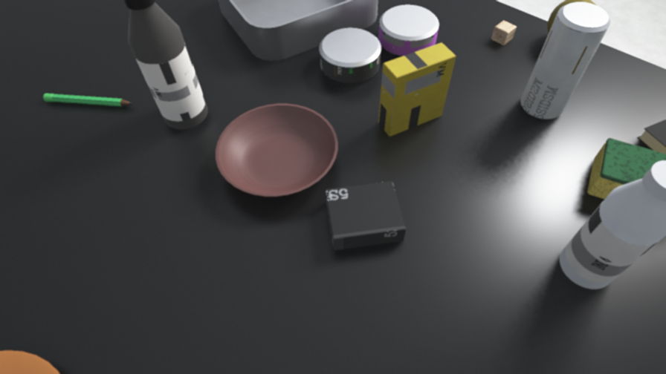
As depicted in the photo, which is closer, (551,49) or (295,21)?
(551,49)

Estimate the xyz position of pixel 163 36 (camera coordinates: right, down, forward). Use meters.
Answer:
(-0.180, -0.160, 0.472)

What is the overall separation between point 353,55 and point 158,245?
13.48 inches

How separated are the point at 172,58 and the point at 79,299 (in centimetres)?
26.8

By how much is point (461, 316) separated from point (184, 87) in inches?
15.57

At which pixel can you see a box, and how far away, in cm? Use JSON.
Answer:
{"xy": [415, 88], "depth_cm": 50.7}

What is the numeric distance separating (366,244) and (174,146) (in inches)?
10.74

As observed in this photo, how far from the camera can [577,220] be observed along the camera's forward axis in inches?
18.79

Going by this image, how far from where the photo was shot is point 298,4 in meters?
0.726

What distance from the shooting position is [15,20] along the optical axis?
0.723 m

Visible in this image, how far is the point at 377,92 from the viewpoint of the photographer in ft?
1.977

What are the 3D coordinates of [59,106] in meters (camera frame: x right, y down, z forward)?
(-0.370, -0.109, 0.601)

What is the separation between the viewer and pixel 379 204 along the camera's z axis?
1.529 feet

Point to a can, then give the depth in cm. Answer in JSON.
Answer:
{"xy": [350, 55], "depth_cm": 59.5}

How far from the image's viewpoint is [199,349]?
1.336 feet

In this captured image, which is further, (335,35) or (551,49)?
(335,35)

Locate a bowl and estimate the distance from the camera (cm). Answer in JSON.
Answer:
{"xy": [276, 150], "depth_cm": 54.1}

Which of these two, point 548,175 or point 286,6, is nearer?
point 548,175

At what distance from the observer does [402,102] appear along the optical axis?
0.514m

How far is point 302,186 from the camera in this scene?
1.608 ft
